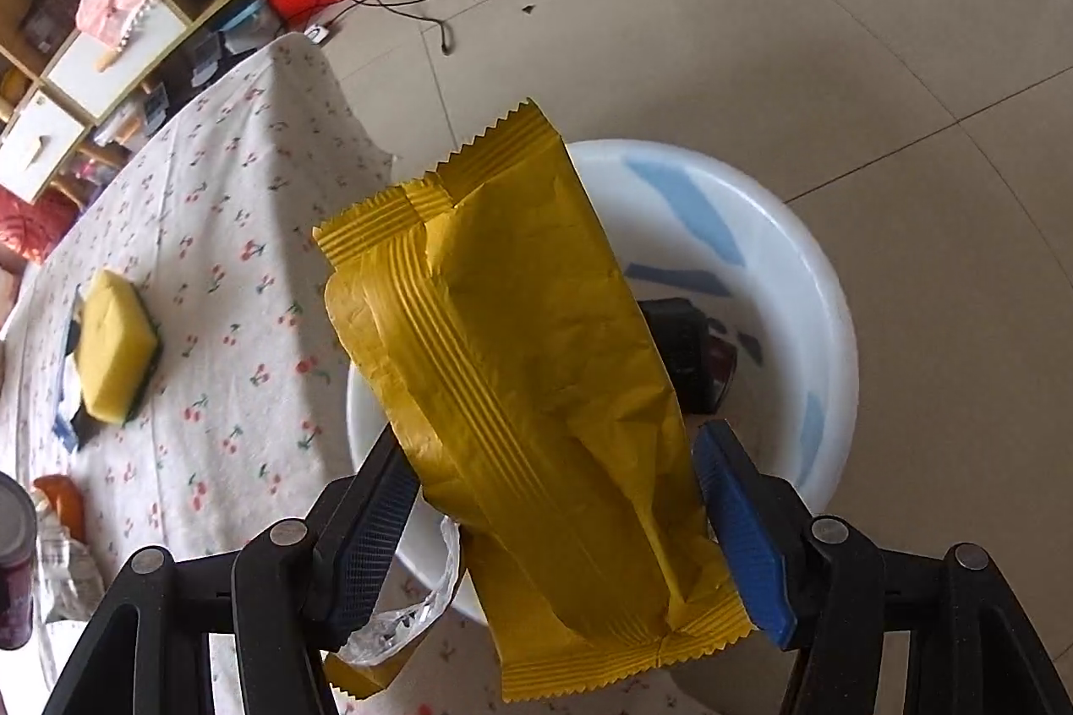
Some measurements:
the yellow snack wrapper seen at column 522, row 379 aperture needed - 53 mm.
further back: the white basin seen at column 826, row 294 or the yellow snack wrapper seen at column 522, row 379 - The white basin.
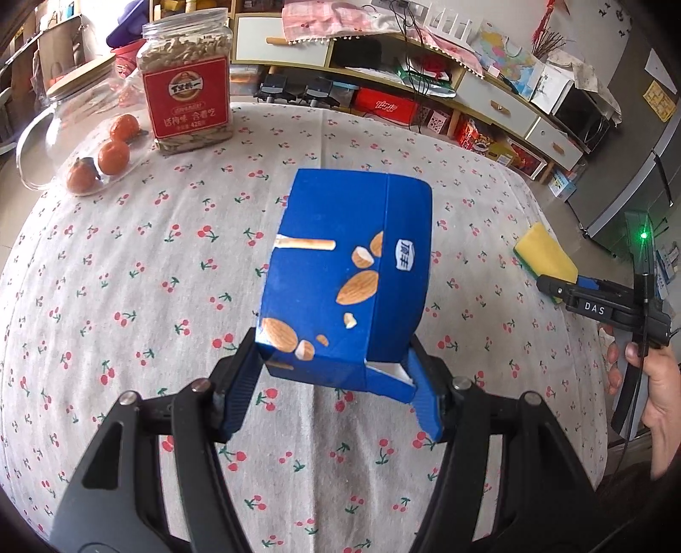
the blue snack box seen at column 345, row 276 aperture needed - 67 mm.
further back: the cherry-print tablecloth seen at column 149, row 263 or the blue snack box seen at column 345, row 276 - The cherry-print tablecloth.
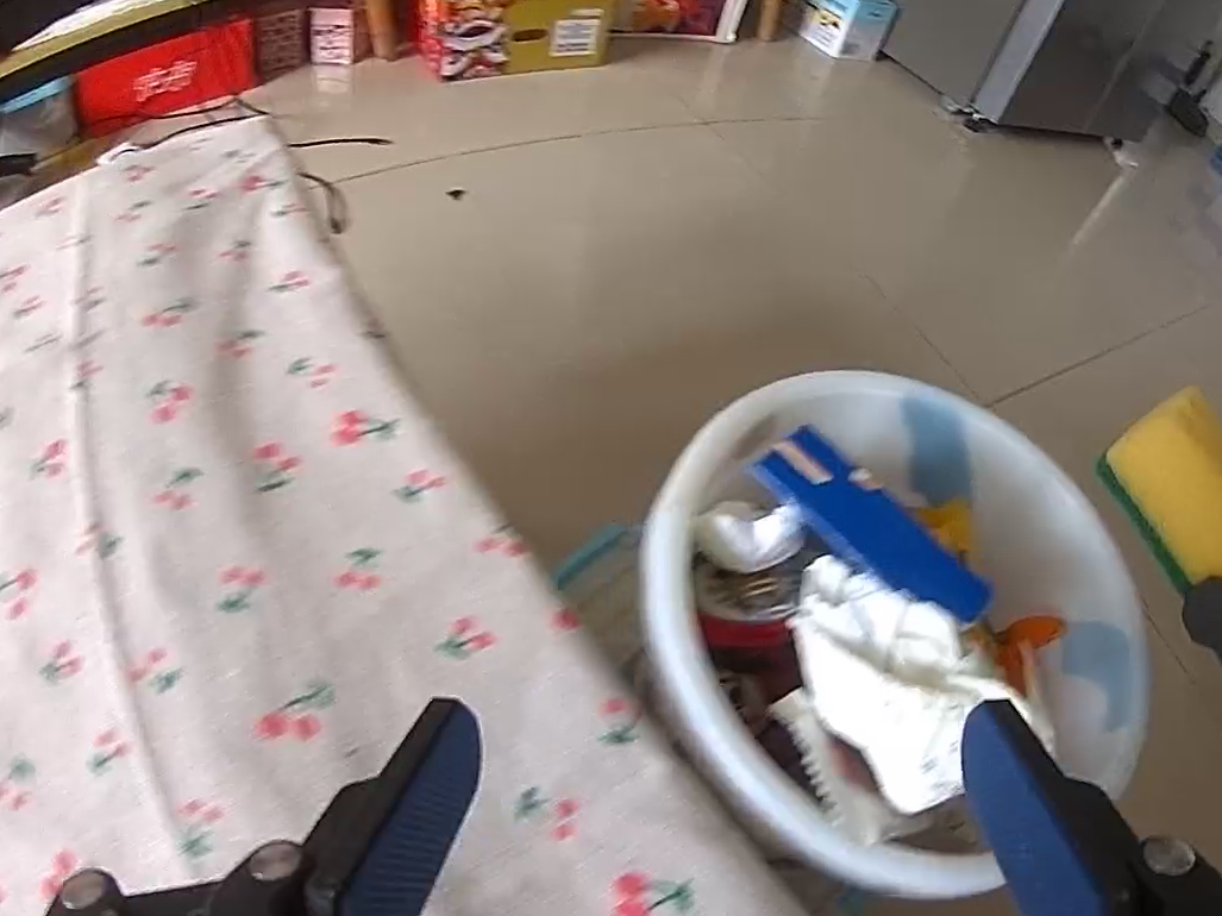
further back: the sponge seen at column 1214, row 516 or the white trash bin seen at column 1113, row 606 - The white trash bin.
